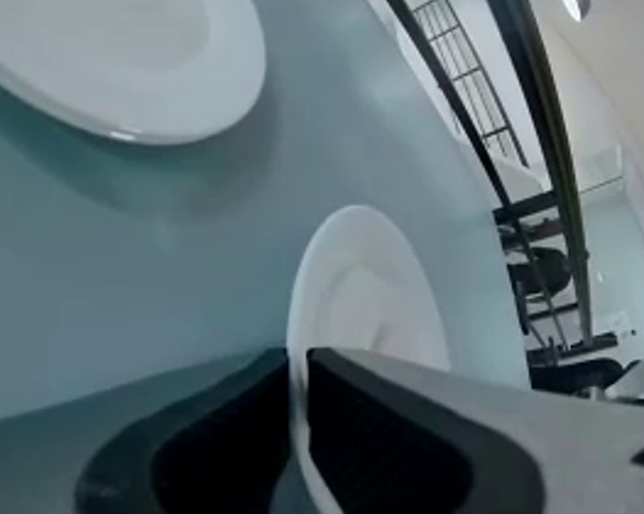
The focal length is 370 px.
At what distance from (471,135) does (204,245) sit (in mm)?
978

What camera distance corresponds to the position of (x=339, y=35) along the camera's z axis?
12.46 inches

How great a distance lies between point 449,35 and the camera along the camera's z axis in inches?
213.55

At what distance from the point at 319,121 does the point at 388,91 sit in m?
0.215

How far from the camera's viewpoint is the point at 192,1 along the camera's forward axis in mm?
137

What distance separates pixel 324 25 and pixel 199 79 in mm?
218

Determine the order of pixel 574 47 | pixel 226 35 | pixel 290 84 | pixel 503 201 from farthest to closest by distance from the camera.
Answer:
pixel 574 47 → pixel 503 201 → pixel 290 84 → pixel 226 35

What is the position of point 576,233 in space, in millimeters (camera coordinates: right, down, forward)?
(996, -52, 1329)

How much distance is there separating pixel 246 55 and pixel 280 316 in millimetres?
120

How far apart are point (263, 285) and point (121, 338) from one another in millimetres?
64

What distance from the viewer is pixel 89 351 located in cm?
8.8

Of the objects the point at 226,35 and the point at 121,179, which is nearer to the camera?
the point at 121,179

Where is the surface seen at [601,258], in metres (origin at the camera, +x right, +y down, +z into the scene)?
(4.035, 0.184, 4.841)

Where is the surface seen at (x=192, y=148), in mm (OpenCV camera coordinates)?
(-51, -41, 134)

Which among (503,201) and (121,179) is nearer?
(121,179)

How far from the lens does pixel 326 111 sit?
0.245 metres

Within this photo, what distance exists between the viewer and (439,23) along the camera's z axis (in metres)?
5.433

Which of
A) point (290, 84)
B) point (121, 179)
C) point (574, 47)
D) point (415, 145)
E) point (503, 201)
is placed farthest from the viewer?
point (574, 47)

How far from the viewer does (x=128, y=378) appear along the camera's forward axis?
9.8cm

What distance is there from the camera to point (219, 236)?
0.137 metres

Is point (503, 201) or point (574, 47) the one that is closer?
point (503, 201)

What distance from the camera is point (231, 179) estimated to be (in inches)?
5.87

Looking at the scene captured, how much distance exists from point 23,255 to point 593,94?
19.098 feet
